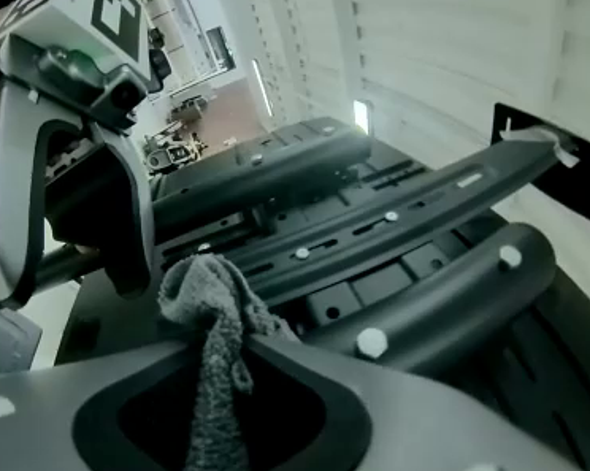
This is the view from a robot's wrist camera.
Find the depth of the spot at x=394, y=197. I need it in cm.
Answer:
24.4 centimeters
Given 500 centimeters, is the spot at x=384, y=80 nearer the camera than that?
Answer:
yes
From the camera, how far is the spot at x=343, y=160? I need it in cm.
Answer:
27.6 centimeters
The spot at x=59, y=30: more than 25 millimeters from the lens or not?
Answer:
yes
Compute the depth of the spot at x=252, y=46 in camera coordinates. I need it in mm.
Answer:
4028 millimeters
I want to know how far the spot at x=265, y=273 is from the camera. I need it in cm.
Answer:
20.5 centimeters
